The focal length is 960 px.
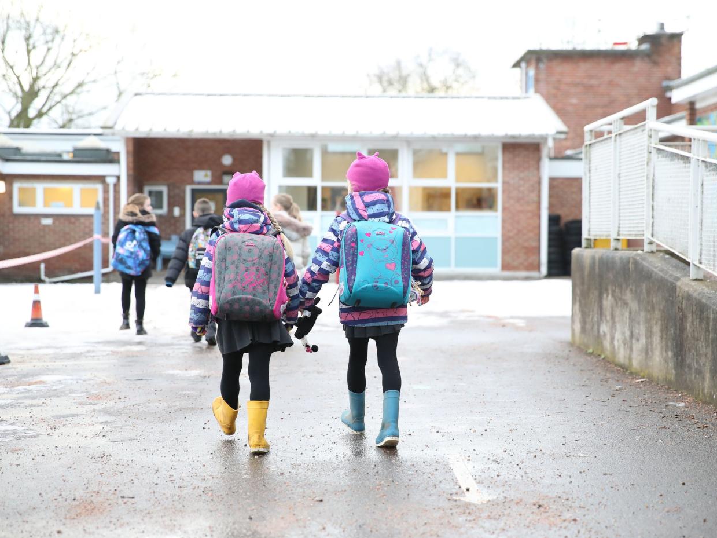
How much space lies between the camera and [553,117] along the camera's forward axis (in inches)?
993

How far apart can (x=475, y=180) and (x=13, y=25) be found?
20704 mm

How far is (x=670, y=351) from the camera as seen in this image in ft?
24.9

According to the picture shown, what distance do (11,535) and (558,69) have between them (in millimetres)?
33365

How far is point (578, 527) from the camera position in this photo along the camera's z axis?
4.11 metres

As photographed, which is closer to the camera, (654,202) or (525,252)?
(654,202)

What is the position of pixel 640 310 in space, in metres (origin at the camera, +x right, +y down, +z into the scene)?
(2.49, 0.36, 8.49)

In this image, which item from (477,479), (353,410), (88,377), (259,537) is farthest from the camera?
(88,377)

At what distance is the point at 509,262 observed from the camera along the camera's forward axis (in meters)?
25.0

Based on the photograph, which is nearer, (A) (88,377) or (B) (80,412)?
(B) (80,412)

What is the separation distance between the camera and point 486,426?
635 centimetres

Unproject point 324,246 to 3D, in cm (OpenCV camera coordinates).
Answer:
(-20, -13, 561)

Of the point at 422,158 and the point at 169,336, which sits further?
the point at 422,158

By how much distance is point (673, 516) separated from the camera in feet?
14.0

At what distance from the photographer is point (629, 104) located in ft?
117

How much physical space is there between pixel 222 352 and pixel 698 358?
3.49 metres

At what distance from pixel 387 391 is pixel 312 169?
19.4 m

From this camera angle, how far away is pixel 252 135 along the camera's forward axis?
2409 centimetres

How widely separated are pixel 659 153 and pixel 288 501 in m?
5.62

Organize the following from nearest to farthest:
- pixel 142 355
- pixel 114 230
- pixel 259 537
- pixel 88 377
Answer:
pixel 259 537
pixel 88 377
pixel 142 355
pixel 114 230

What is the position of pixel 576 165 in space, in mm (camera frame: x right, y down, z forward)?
(6016, -2864, 26639)

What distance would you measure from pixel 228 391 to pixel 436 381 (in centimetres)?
292

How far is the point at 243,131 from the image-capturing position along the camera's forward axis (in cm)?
2389
